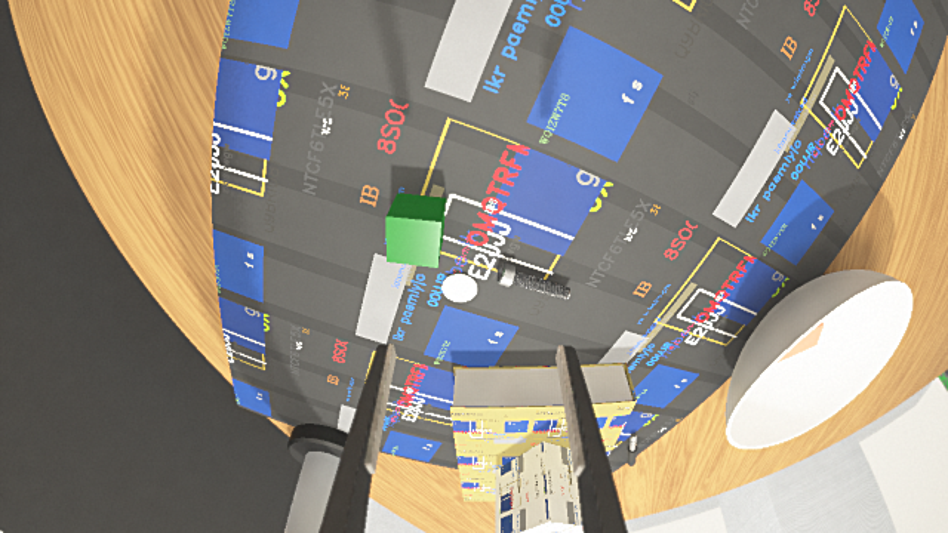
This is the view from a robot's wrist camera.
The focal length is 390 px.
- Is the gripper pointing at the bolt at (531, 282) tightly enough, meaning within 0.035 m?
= nope
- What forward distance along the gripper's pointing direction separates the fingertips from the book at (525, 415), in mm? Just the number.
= 53
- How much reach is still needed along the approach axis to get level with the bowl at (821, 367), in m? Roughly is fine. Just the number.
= 0.06
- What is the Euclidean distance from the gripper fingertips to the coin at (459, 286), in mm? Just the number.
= 101
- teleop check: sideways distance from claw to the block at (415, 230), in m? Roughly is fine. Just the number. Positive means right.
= -0.03
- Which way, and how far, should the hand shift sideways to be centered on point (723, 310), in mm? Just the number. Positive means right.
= 177
